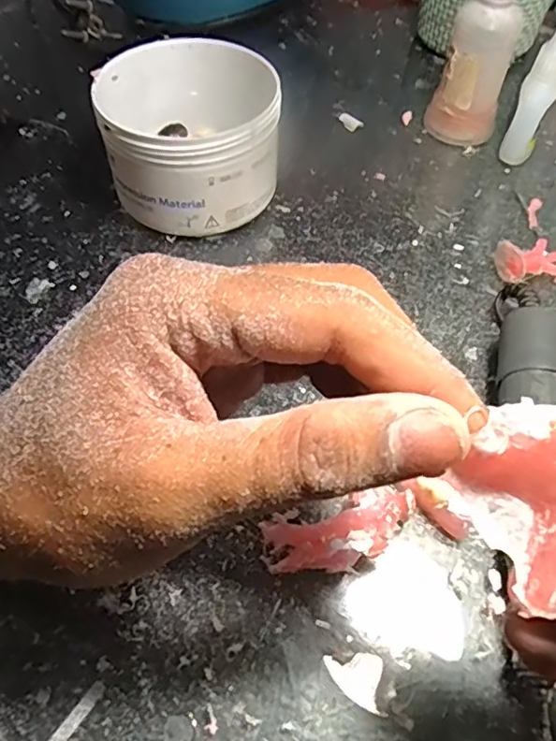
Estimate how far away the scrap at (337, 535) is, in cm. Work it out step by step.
Edge pixels: (263, 556), (412, 513)
True span ~ 5.6 cm
Span in pixels = sqrt((412 - 263)**2 + (556 - 513)**2) = 155 px
Focal length ~ 590 px
Distance = focal length * true span / span in pixels = 590 * 5.6 / 155 = 21.3 cm
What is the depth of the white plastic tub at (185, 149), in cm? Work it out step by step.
Edge pixels: (185, 37), (185, 237)
True span ~ 10.7 cm
Span in pixels = 237 - 37 = 200 px
Distance = focal length * true span / span in pixels = 590 * 10.7 / 200 = 31.6 cm
